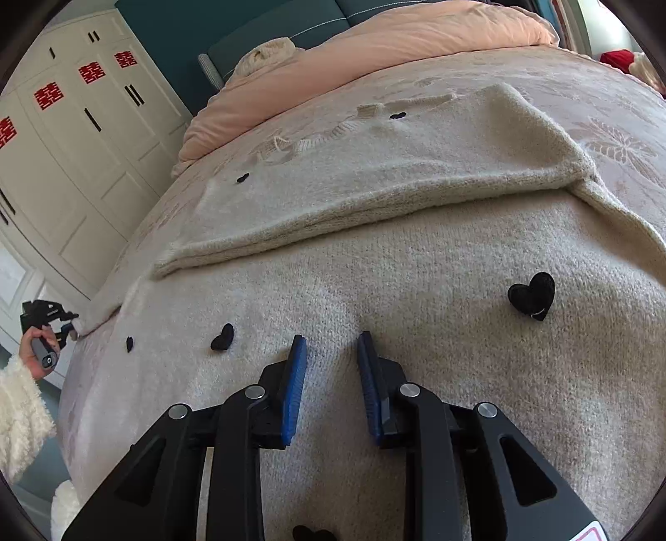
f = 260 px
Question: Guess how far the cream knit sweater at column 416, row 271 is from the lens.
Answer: 4.5 inches

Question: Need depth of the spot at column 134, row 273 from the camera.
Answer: 14.1 inches

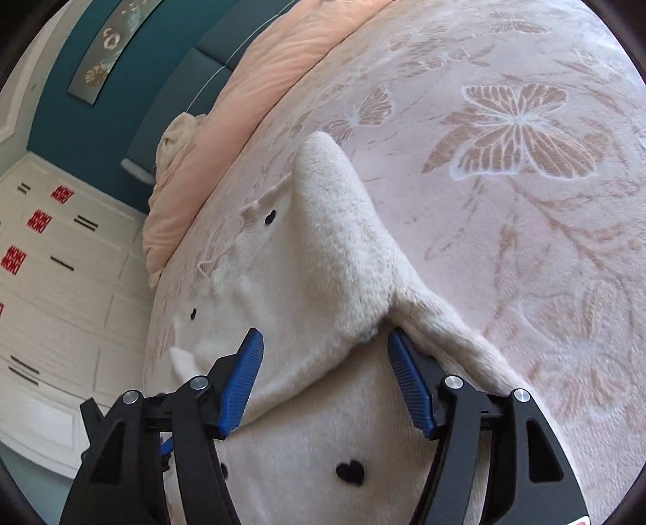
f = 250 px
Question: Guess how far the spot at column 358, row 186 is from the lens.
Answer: 6.3 inches

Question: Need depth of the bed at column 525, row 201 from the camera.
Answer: 4.0 inches

